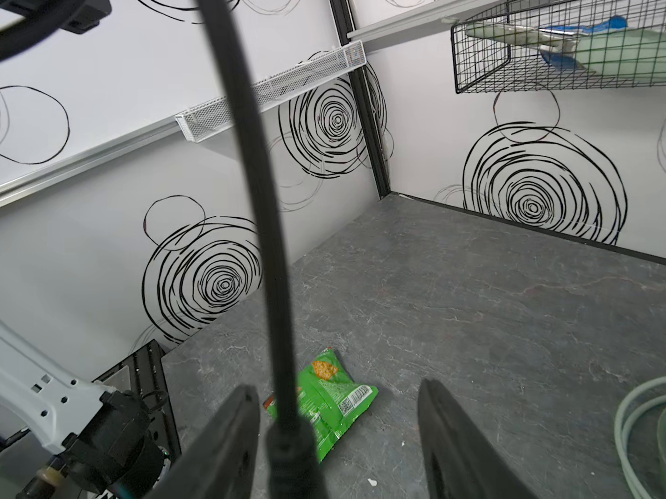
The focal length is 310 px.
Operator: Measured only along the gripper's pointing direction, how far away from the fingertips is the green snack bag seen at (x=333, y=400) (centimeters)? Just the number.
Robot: 20.6
